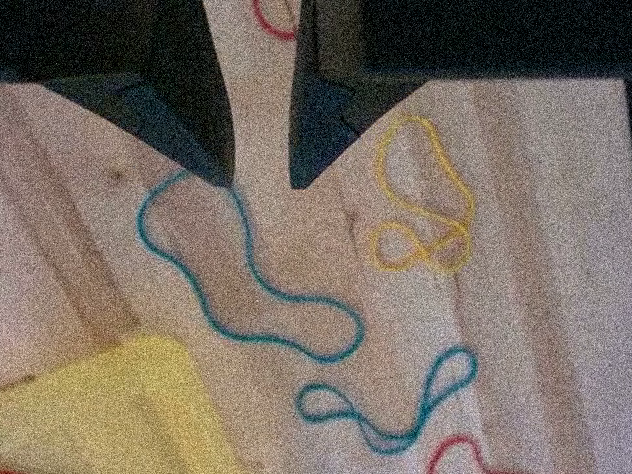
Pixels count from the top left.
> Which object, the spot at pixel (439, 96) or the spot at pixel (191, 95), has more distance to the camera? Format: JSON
{"answer": "spot at pixel (439, 96)"}
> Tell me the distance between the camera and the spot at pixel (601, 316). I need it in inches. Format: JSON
{"answer_in": 11.5}
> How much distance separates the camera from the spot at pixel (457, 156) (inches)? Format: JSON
{"answer_in": 9.4}
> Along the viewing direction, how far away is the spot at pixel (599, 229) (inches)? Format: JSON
{"answer_in": 10.9}
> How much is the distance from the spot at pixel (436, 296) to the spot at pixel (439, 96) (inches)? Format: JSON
{"answer_in": 4.4}
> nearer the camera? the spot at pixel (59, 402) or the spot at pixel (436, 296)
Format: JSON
{"answer": "spot at pixel (59, 402)"}
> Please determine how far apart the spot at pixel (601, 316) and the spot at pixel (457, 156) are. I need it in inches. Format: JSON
{"answer_in": 6.2}
